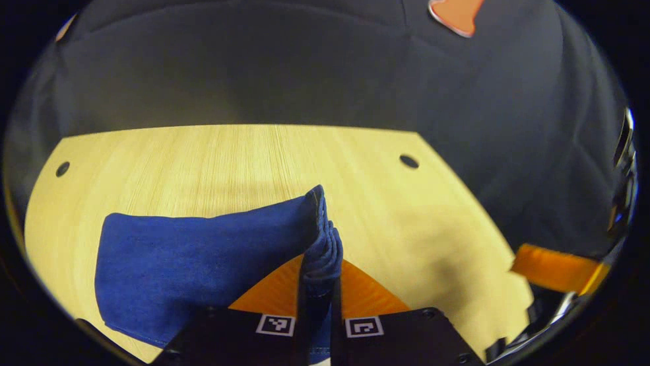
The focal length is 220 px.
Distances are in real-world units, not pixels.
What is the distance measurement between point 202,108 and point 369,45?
309mm

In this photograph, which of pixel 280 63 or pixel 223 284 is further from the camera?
pixel 280 63

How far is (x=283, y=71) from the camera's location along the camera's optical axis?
0.932 feet

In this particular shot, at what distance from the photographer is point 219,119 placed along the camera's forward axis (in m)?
0.329

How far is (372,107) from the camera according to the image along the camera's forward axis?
389mm

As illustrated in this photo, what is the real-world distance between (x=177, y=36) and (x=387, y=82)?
37.4 centimetres

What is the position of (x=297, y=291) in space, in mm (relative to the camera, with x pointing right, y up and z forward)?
(-13, -59, 88)

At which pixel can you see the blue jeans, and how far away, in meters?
(190, 260), 0.136 meters

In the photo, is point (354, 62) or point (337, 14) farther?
point (354, 62)

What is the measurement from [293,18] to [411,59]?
0.738 ft

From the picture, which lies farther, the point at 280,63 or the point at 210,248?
the point at 280,63

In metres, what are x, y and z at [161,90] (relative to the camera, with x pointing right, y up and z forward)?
(-0.274, 0.171, 0.240)

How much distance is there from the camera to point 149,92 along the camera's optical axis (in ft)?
0.764

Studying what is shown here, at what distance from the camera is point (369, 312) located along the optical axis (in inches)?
2.81

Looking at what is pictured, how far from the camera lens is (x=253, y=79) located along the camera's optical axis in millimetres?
283

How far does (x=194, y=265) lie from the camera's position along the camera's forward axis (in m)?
0.134

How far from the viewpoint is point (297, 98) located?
0.337m

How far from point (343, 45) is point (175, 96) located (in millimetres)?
295

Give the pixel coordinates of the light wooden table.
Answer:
[229,161]
